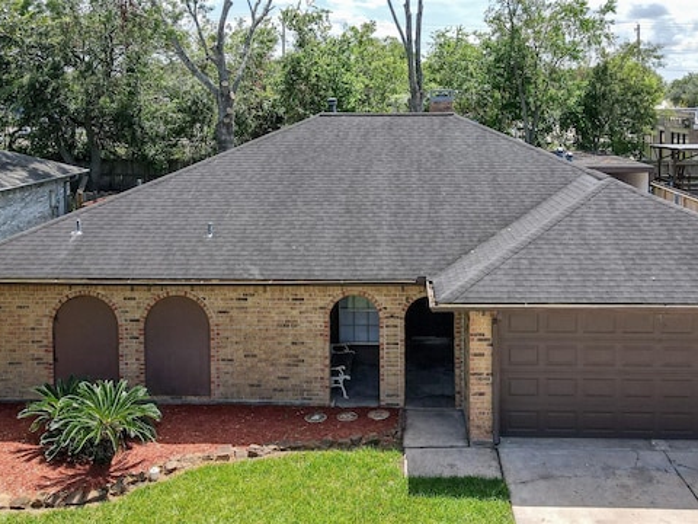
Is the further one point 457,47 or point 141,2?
point 457,47

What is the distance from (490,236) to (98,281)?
6716 millimetres

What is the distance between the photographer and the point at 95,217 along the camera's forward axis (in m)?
14.9

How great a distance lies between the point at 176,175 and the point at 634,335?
31.1 ft

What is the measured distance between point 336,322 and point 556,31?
26.7 meters

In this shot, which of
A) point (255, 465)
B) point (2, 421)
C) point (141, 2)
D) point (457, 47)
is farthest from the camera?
point (457, 47)

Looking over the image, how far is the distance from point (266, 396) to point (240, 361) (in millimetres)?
753

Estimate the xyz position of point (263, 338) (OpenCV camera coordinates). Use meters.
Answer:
(-1.45, 1.31, 13.53)

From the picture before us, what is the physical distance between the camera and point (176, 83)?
42.0 m

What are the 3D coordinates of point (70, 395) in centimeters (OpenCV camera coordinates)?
(-429, 205, 1231)

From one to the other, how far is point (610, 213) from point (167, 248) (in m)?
7.55

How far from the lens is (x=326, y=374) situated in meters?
13.5

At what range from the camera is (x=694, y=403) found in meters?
11.5

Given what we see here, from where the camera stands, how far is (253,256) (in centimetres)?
1357

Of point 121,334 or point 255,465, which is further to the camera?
point 121,334

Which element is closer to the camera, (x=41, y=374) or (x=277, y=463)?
(x=277, y=463)

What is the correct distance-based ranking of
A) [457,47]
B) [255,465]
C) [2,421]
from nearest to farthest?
[255,465], [2,421], [457,47]

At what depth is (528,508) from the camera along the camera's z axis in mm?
9456

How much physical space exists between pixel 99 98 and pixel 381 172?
2670 centimetres

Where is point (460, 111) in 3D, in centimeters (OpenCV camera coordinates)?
(578, -782, 4056)

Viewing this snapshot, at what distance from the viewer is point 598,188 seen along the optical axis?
13.5 metres

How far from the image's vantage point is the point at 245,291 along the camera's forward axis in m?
13.5

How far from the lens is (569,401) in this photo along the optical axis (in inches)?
462
